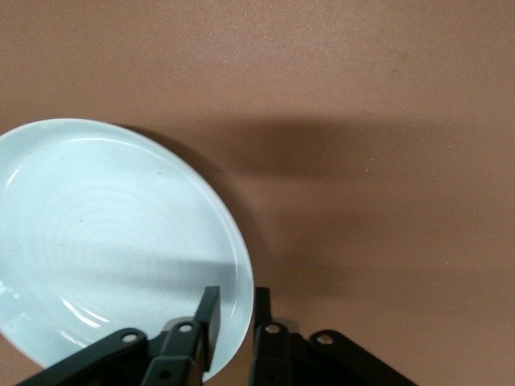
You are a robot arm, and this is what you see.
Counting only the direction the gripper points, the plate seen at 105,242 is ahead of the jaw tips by 3 cm.
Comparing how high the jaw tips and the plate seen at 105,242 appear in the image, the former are lower.
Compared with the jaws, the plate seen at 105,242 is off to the left.
